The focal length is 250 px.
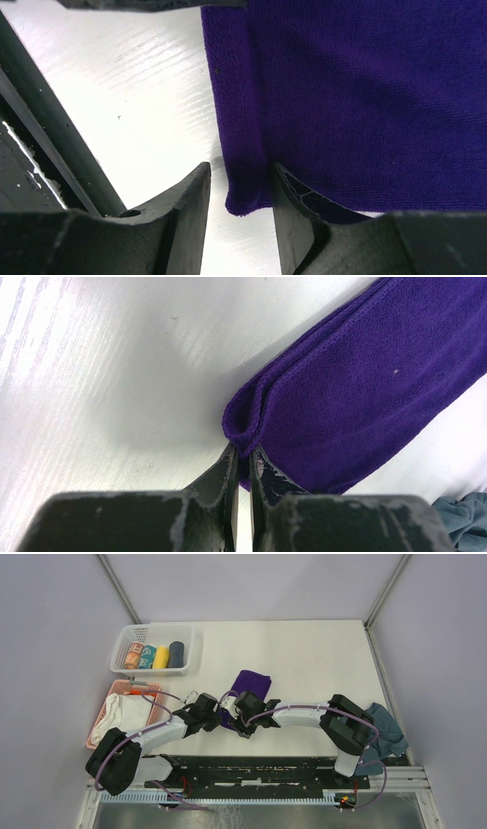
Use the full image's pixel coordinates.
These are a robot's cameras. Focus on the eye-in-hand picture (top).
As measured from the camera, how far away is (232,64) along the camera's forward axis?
0.131 m

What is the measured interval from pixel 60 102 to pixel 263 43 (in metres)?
0.137

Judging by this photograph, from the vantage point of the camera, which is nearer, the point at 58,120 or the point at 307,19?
the point at 307,19

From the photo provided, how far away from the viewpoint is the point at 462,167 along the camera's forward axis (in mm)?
134

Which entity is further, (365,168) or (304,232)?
(365,168)

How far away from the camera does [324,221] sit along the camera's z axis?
0.199ft

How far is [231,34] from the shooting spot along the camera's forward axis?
0.419 feet

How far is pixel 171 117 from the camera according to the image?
0.510 ft

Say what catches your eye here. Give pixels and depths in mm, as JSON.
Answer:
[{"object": "purple towel", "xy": [355, 85], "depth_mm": 131}]

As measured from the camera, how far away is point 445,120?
0.130m

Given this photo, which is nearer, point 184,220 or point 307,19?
point 184,220

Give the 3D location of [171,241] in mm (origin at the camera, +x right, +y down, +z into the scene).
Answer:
(-19, 28, 66)

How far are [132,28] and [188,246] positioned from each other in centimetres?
12.4

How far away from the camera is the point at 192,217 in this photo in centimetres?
9.3

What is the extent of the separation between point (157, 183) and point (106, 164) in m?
0.038

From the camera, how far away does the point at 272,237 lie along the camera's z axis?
17.4cm

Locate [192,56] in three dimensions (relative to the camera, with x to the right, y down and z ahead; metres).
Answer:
(-0.028, -0.047, 0.143)

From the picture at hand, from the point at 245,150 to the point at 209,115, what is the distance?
3.1cm
